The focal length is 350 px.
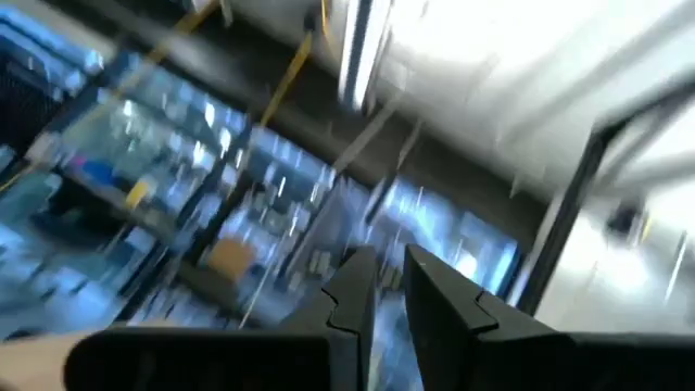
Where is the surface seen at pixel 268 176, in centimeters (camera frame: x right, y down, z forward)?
(-56.0, -15.7, 240.1)

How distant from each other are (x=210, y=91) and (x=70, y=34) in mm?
1001

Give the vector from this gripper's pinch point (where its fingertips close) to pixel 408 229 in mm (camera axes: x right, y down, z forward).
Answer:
(400, 195, 2378)

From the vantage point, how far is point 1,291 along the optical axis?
2.272 meters

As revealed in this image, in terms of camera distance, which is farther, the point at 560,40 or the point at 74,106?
the point at 74,106

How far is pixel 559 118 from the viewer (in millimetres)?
1924

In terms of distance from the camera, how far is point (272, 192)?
7.860 ft

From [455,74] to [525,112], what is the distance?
0.455 m

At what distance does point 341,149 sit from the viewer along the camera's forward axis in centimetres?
251.7

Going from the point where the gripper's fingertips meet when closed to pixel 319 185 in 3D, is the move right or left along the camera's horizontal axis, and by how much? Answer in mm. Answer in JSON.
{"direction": "left", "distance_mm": 225}

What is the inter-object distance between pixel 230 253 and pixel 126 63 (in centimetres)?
165.9

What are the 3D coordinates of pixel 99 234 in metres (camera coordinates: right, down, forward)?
(-2.053, 0.282, 2.840)

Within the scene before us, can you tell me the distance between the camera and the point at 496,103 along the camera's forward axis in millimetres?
2060

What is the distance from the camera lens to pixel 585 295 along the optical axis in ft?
6.848

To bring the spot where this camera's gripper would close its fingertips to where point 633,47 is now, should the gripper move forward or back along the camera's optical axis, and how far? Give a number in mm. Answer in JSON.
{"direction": "forward", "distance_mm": 1321}

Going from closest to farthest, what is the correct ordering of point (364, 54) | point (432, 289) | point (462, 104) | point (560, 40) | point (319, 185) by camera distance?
point (432, 289)
point (560, 40)
point (364, 54)
point (462, 104)
point (319, 185)

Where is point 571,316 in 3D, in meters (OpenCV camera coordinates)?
(1.303, 0.691, 2.052)

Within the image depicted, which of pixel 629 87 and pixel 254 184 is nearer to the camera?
pixel 629 87

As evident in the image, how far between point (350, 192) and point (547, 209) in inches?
59.75

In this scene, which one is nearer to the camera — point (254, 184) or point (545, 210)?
point (254, 184)

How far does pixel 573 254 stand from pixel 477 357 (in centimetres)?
250.0

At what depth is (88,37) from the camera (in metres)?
2.394

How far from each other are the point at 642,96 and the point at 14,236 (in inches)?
166.01

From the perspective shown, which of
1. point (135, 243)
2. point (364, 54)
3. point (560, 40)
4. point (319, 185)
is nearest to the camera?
point (560, 40)

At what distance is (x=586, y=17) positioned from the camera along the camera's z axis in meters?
1.432

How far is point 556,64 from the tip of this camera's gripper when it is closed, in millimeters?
1959

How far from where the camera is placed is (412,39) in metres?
1.991
